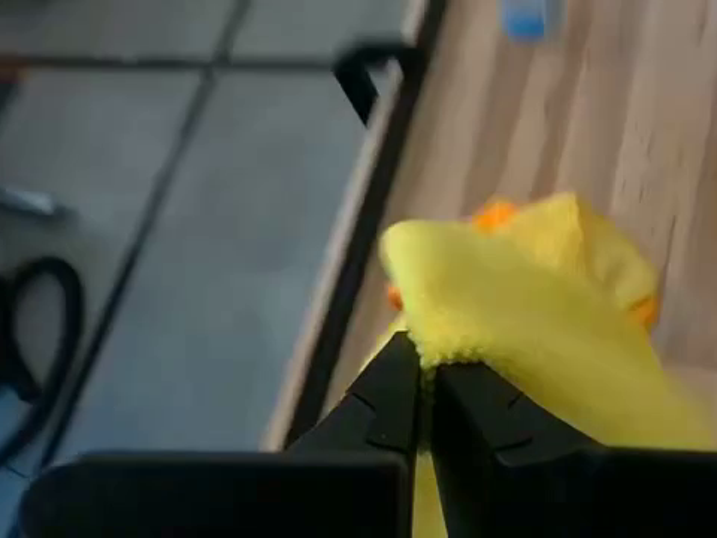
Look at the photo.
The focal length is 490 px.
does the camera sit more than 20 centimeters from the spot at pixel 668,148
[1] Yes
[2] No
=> [1] Yes
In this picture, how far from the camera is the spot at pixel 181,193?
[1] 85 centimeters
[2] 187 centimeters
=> [2] 187 centimeters
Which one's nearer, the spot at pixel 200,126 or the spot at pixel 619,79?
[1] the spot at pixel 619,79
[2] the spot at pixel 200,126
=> [1] the spot at pixel 619,79
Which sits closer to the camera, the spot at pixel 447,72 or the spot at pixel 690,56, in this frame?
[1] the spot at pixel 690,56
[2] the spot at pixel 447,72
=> [1] the spot at pixel 690,56
